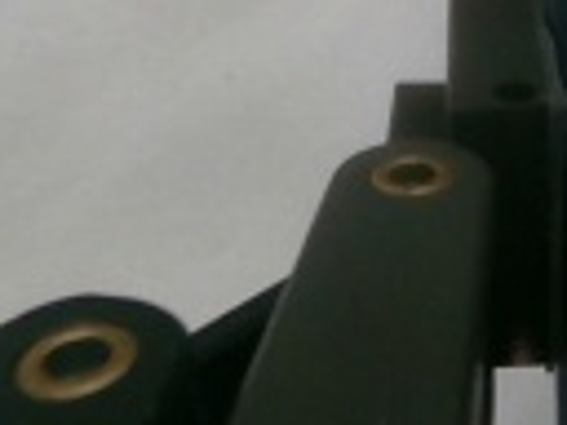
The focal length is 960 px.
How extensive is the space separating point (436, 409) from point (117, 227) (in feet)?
0.454

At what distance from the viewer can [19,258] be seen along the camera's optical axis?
182mm

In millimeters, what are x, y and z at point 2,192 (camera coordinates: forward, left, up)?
(189, 48, 4)

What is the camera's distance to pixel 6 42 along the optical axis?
20.6 cm

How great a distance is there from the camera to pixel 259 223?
188 mm

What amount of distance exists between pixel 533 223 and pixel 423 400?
33mm

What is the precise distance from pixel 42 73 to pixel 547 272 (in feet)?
0.463

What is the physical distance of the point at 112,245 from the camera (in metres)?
0.185

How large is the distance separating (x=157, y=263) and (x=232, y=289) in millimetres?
14

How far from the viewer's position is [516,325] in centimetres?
8.8

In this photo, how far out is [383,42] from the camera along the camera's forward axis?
8.40 inches

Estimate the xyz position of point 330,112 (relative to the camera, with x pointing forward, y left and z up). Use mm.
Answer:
(202, -10, 21)

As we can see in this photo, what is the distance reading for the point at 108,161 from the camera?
194 mm

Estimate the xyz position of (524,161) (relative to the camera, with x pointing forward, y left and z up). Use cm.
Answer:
(8.0, -2.1, 0.4)

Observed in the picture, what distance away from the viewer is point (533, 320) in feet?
0.287

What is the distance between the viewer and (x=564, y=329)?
3.56 inches
